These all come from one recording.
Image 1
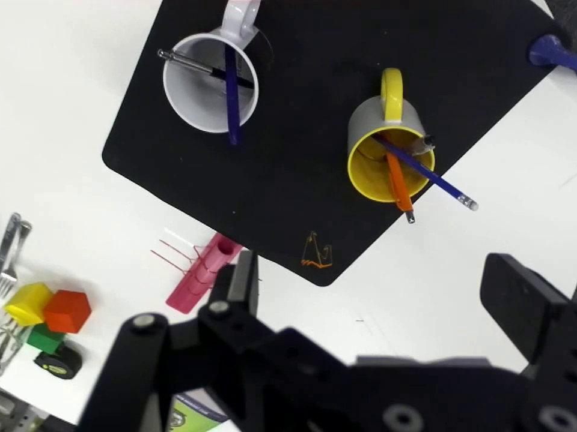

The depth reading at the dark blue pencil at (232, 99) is 387mm.
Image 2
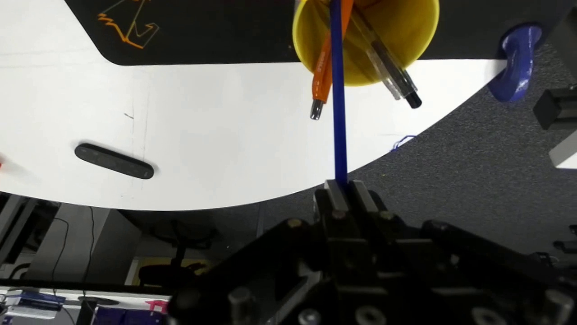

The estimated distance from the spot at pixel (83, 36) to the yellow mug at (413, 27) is 321mm.
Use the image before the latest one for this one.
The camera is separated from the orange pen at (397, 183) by 419mm.
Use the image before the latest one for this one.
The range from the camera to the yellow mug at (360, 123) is 427mm.
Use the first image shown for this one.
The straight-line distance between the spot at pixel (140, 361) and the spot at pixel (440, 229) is 522mm.
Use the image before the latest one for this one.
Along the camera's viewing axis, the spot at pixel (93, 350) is 812mm out.
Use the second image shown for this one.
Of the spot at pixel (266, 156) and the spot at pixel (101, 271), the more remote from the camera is the spot at pixel (101, 271).
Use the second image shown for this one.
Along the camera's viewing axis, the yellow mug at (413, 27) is 195mm out.
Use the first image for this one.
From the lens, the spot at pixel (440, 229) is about 563mm away.
